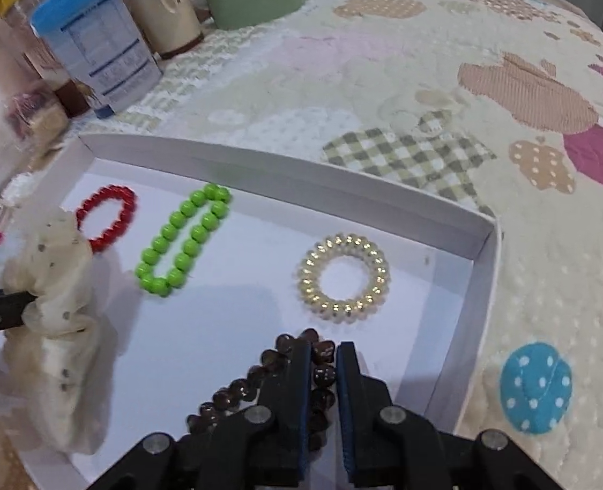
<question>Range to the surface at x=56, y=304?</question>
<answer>around 122 mm</answer>
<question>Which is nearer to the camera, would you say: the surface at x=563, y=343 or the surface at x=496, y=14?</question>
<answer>the surface at x=563, y=343</answer>
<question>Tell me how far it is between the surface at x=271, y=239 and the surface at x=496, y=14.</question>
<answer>around 411 mm</answer>
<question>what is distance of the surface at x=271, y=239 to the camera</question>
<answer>around 170 mm</answer>
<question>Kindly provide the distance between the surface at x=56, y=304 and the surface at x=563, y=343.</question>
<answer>around 239 mm</answer>
